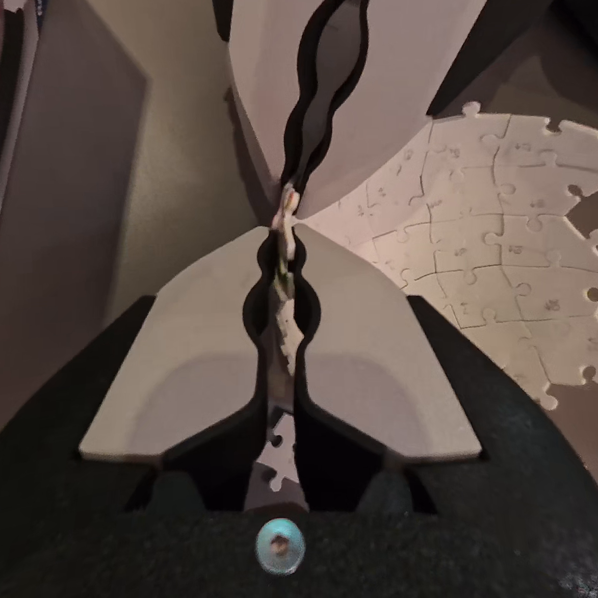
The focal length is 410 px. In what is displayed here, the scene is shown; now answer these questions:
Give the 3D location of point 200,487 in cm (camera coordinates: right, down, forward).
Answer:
(-1.7, 3.1, 7.3)

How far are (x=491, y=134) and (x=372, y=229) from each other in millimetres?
59

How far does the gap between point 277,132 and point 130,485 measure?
100mm

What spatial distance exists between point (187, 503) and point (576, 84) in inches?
11.51

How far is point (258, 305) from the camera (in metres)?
0.098

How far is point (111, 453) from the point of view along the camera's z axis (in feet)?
0.212

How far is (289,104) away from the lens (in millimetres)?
115

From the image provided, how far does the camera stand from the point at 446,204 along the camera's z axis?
0.576 feet

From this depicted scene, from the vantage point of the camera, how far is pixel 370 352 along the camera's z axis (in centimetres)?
8.2

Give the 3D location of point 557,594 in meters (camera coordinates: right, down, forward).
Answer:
(0.028, 0.032, 0.050)

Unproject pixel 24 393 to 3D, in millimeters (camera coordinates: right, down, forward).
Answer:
(-109, 36, 163)

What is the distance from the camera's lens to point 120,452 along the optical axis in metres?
0.065

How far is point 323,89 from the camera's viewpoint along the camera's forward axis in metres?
0.195

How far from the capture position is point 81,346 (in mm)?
168

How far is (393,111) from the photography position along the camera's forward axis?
108mm
